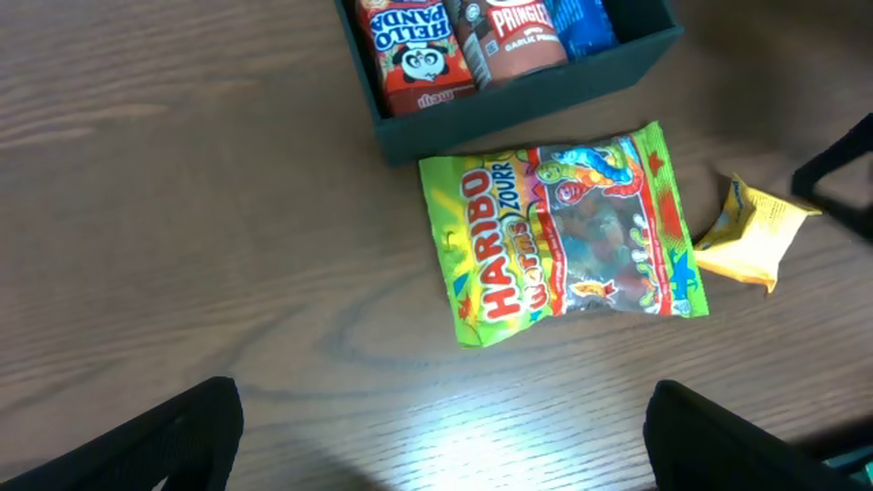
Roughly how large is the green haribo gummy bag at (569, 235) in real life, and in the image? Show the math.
Actual span ~ 17.6 cm
Edges: (438, 256), (684, 218)
Span in the image = sqrt((684 - 438)**2 + (256 - 218)**2) = 249 px
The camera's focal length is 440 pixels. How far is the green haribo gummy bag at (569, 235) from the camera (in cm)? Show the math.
Depth = focal length * actual span / span in the image = 440 * 17.6 / 249 = 31.1 cm
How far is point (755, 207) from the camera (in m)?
0.30
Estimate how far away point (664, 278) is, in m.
0.30
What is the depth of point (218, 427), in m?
0.09
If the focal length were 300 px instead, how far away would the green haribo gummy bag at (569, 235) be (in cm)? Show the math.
Depth = focal length * actual span / span in the image = 300 * 17.6 / 249 = 21.2 cm
